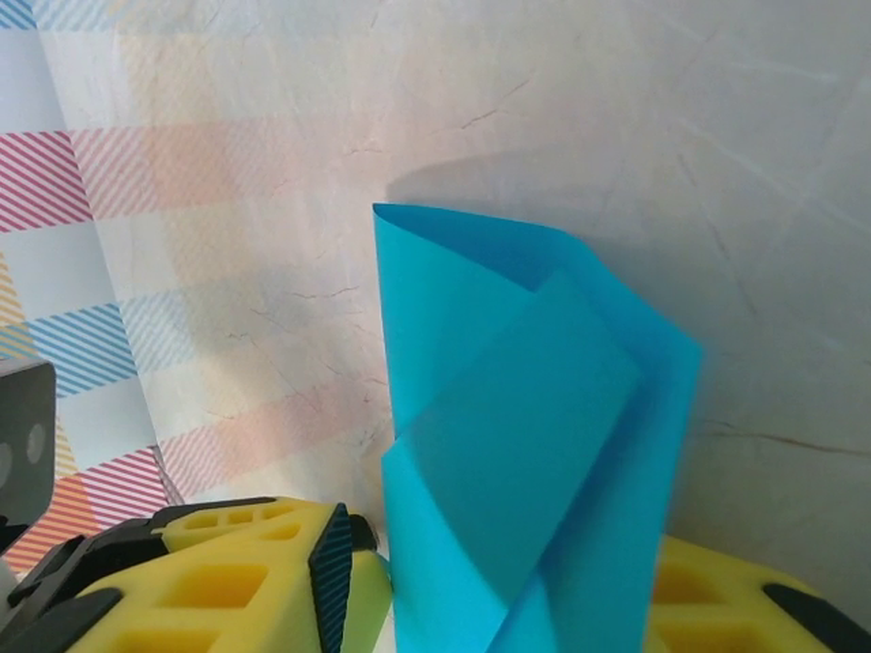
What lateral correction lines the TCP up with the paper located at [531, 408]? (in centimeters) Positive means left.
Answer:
-1.3
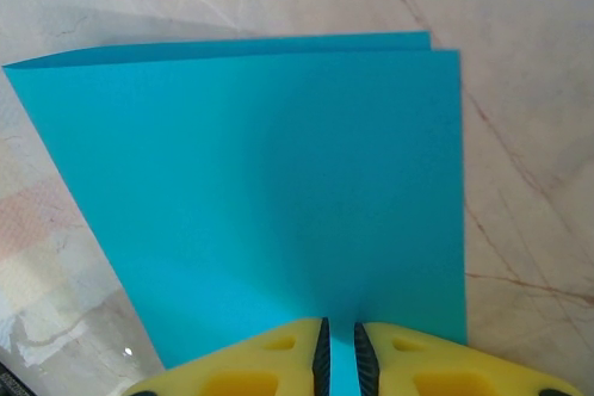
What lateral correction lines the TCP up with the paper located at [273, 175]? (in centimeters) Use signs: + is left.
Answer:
+1.3
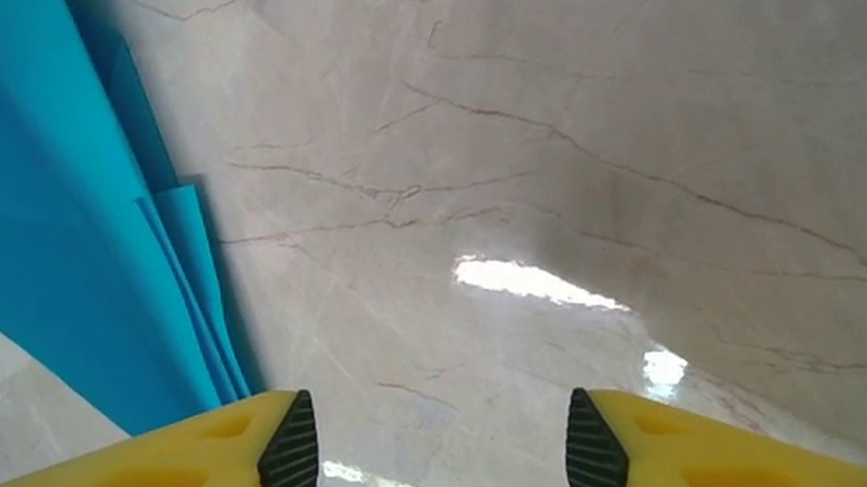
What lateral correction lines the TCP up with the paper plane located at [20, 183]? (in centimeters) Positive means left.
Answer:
+10.1
